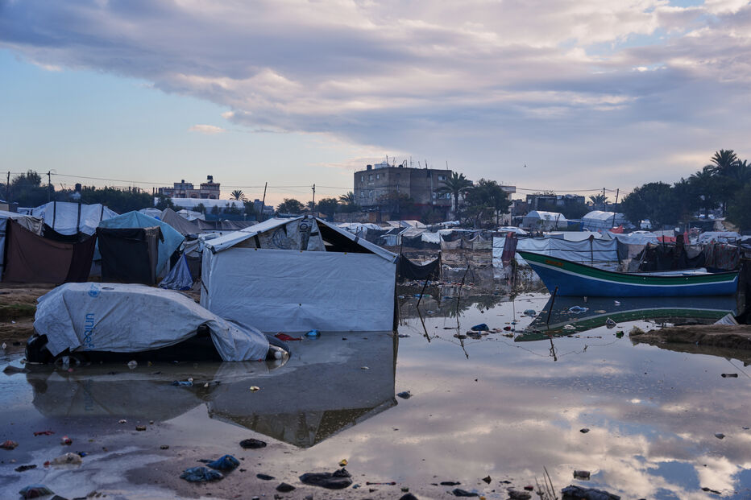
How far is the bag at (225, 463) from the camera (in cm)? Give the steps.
Edge pixels: (206, 465), (240, 462)
Actual span ≈ 30.7 cm
Apparent span = sqrt((240 - 206)^2 + (465 - 462)^2) = 34 px
Focal length ≈ 940 px
Distance = focal length * actual span / apparent span = 940 * 30.7 / 34 = 848.8 cm
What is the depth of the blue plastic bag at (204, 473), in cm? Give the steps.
Edge pixels: (180, 475), (223, 475)
Actual span ≈ 31.3 cm
Apparent span = 223 - 180 = 43 px
Distance = focal length * actual span / apparent span = 940 * 31.3 / 43 = 684.2 cm
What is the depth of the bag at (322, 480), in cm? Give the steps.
Edge pixels: (300, 481), (351, 476)
Actual span ≈ 35.9 cm
Apparent span = sqrt((351 - 300)^2 + (481 - 476)^2) = 51 px
Distance = focal length * actual span / apparent span = 940 * 35.9 / 51 = 661.7 cm
